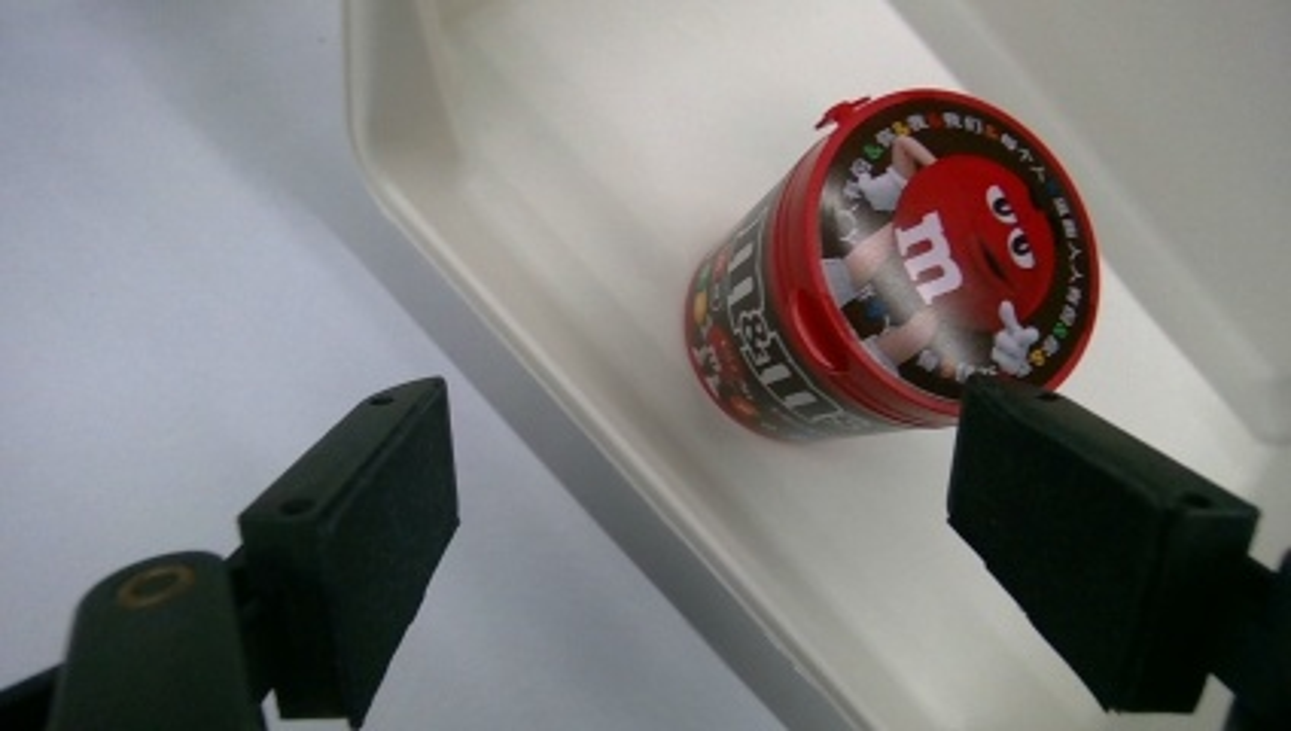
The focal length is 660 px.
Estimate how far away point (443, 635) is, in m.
0.16
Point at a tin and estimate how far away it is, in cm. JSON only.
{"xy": [899, 278], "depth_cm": 11.7}
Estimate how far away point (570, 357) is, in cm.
17.9
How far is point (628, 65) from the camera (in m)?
0.20
